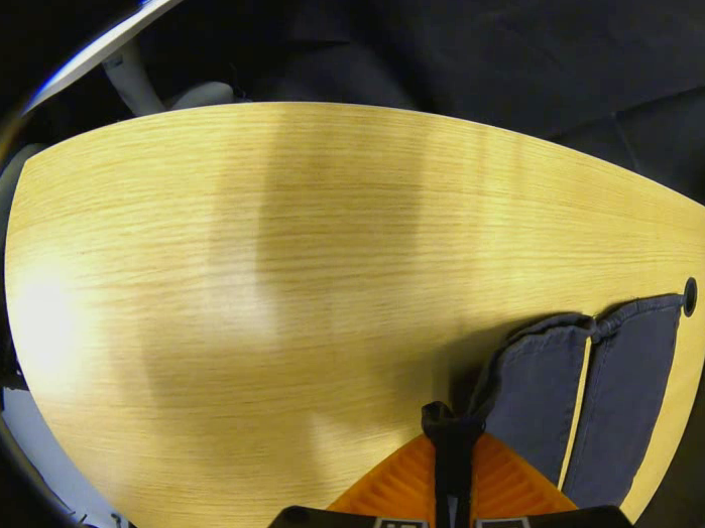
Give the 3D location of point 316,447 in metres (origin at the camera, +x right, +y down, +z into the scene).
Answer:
(-0.024, 0.092, 0.126)

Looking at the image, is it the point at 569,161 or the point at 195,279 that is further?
the point at 569,161

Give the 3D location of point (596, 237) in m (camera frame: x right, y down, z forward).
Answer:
(0.159, -0.026, 0.169)

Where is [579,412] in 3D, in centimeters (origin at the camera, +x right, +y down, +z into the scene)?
(15.9, 12.5, 16.8)

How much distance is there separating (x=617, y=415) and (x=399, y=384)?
0.227 metres

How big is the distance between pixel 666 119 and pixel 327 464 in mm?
713

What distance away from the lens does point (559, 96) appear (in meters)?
0.437

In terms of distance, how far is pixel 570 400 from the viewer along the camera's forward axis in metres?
0.160

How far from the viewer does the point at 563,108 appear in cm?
45.6

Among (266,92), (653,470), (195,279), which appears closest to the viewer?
(195,279)

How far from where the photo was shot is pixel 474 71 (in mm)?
487

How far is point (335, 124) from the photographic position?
5.06 inches

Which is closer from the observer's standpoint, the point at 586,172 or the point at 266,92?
the point at 586,172

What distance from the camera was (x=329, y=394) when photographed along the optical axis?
0.423 feet

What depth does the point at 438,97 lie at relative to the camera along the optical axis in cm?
59.6

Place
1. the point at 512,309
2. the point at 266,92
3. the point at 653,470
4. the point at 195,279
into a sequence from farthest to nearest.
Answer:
the point at 266,92
the point at 653,470
the point at 512,309
the point at 195,279

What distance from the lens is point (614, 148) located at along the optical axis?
45.1cm

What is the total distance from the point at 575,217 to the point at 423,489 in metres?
0.188

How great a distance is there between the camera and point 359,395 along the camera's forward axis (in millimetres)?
132

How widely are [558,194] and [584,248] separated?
0.045 meters

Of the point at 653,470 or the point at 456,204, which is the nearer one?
the point at 456,204

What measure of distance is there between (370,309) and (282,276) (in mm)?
40

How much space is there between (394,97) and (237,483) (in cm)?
79.6
